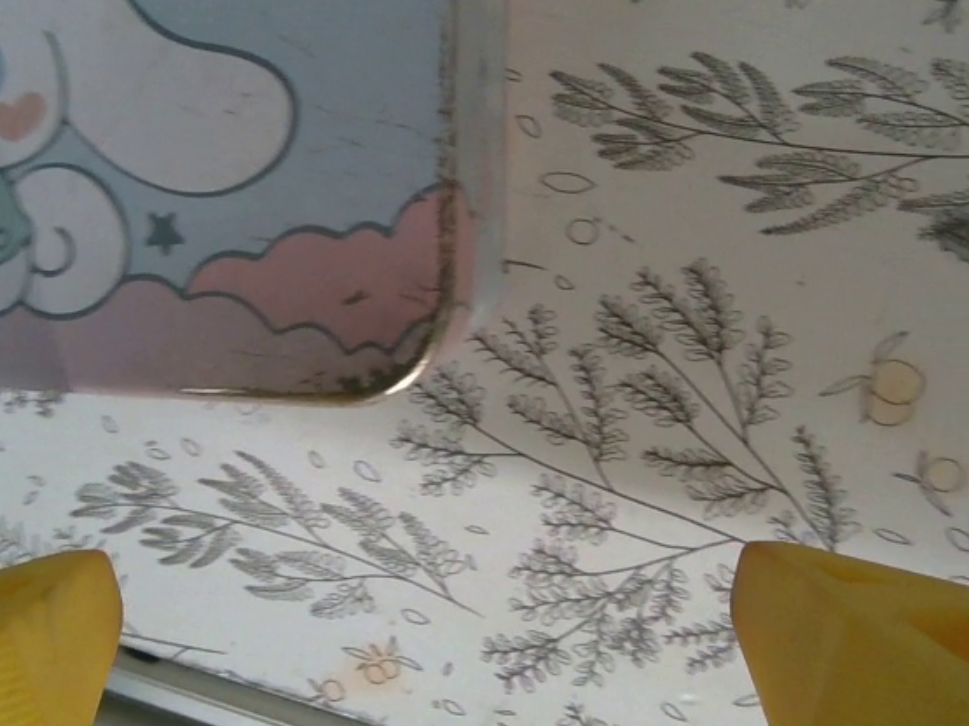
Q: sideways offset the pastel tin at column 205, row 117 vs gripper
Answer in inches. Just the number. Count right as positive.
A: -1.1
Q: Tell me how far into the scene the pastel tin at column 205, row 117 sits, measured from the camera. Answer in inches. Just the number.
A: 3.4
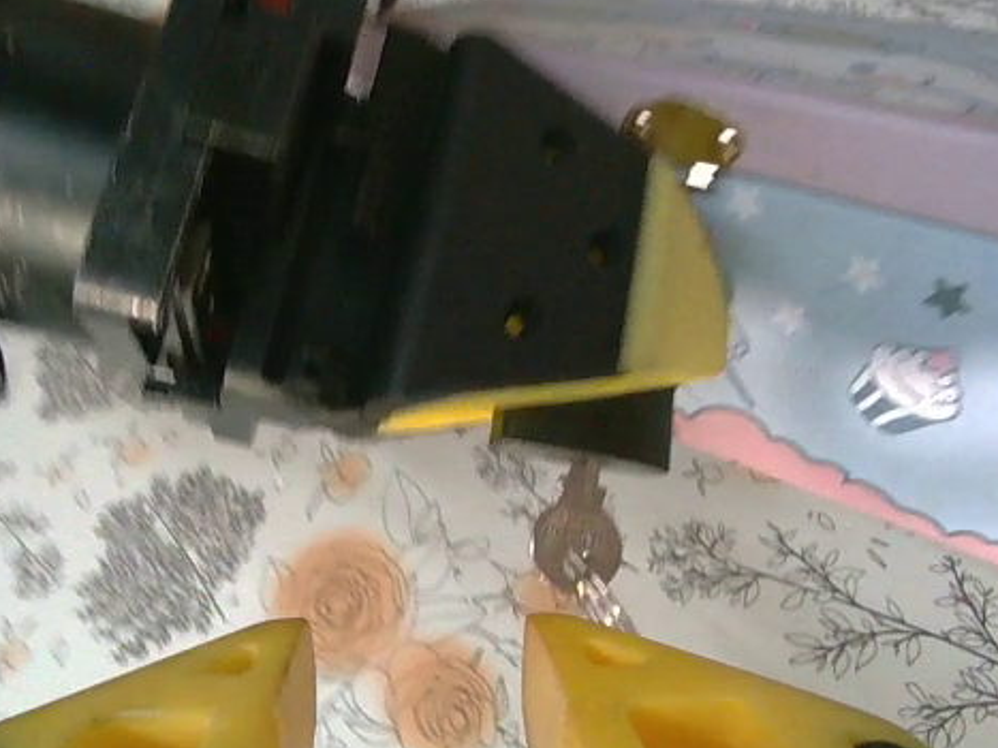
Q: sideways offset the key at column 580, row 546 vs gripper
Answer in inches. Just the number. Use signs: + is right.
A: +1.8
Q: Tell me how far into the scene the padlock at column 680, row 139 sits, measured from the camera. Answer in inches. Just the number.
A: 6.1
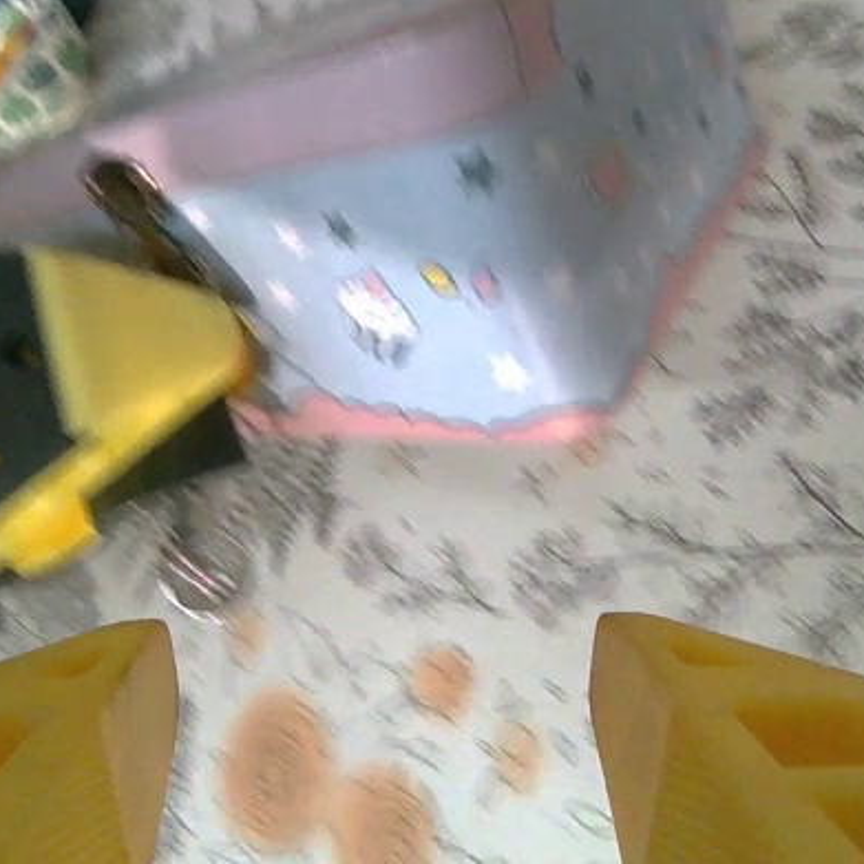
Q: sideways offset the small round metal glint at column 195, row 580 vs gripper
Answer in inches. Just the number. Use signs: + is right.
A: -2.4
Q: Tell me how far into the scene the small round metal glint at column 195, row 580 sits, measured from the camera. Answer in inches. Just the number.
A: 11.4
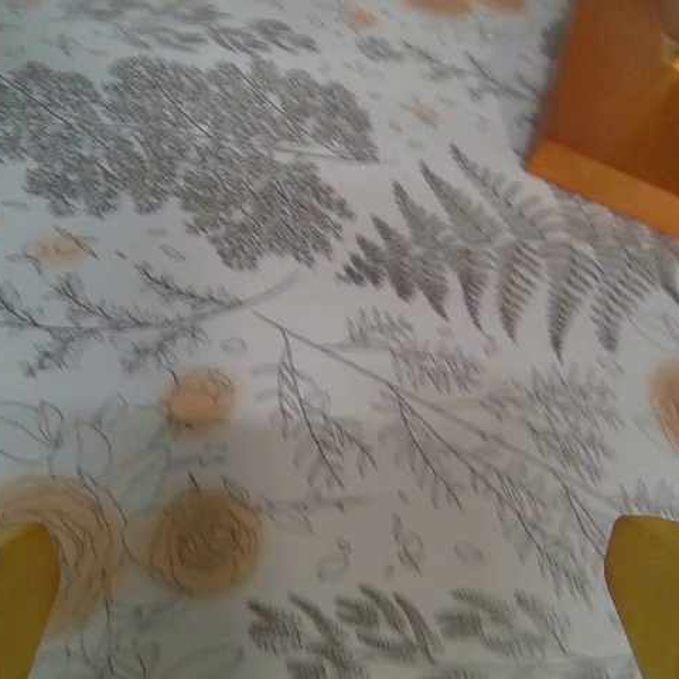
Q: sideways offset the orange wooden block at column 675, row 128 vs gripper
Answer in inches. Just the number. Use signs: + is right.
A: +6.2
Q: Tell me how far into the scene the orange wooden block at column 675, row 128 sits, measured from the camera. Answer in inches. Just the number.
A: 9.6
